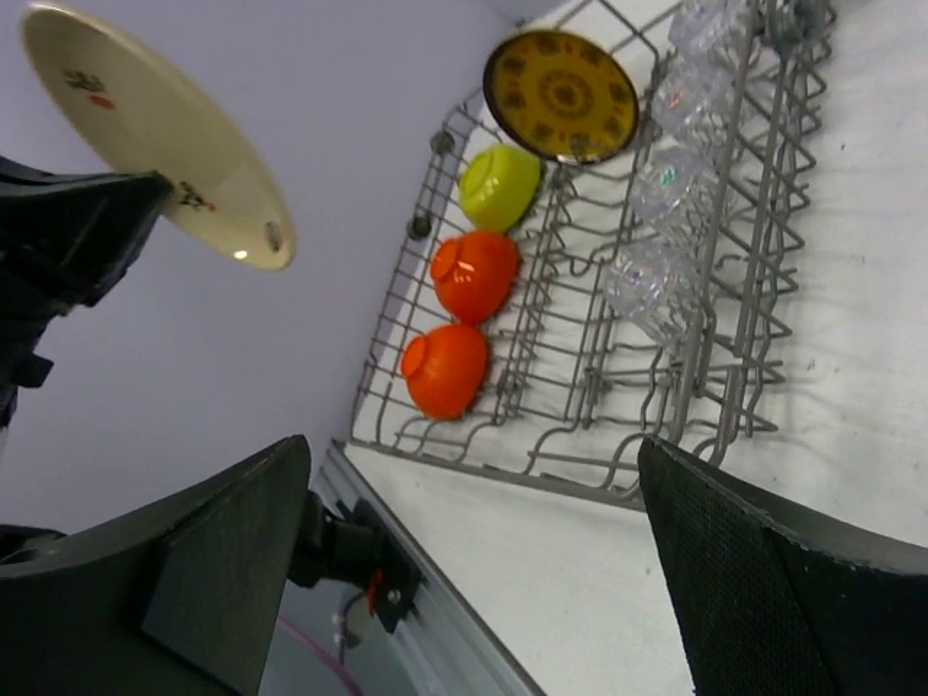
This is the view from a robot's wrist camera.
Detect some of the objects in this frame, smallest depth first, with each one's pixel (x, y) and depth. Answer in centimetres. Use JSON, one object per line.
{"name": "clear glass", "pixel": [650, 284], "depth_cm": 33.4}
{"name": "clear glass", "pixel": [674, 192], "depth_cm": 34.4}
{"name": "clear glass", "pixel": [693, 105], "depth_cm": 36.0}
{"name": "metal dish rack", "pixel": [572, 389], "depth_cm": 47.5}
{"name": "yellow patterned plate", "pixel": [558, 94], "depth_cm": 52.3}
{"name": "orange bowl", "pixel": [444, 369], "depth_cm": 57.6}
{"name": "orange bowl", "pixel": [473, 274], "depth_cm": 59.3}

